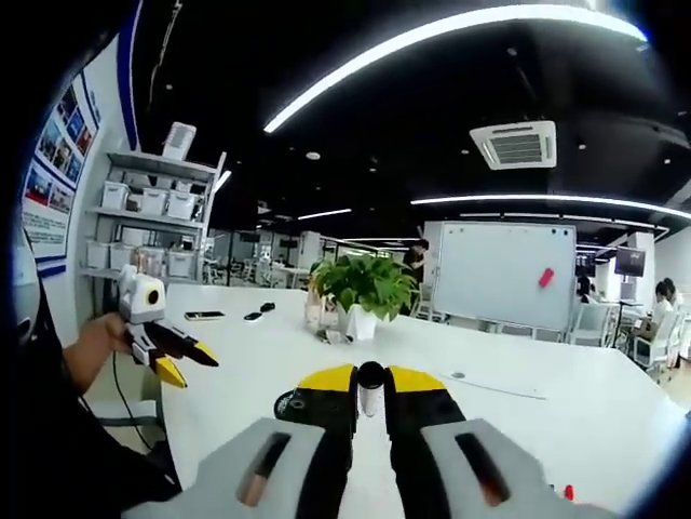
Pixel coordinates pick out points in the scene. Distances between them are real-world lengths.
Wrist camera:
Input: How far is pixel (240, 325) away from pixel (381, 457)? Tell me briefly.
Output: Around 687mm.
Input: Assess if pixel (361, 243) is at a larger distance from the camera than pixel (224, 368). Write 1 for yes and 0 for no.
Output: 1
Input: Is the camera closer to pixel (555, 225) than to pixel (375, 265)? Write 1 for yes and 0 for no.
Output: 0
Input: Ranking pixel (381, 457) and pixel (314, 340) by distance from the camera, which comes out farther? Answer in a sentence.
Output: Pixel (314, 340), it's more distant.
Input: Range to pixel (240, 325)? Tell me briefly.
Output: Looks like 723mm.
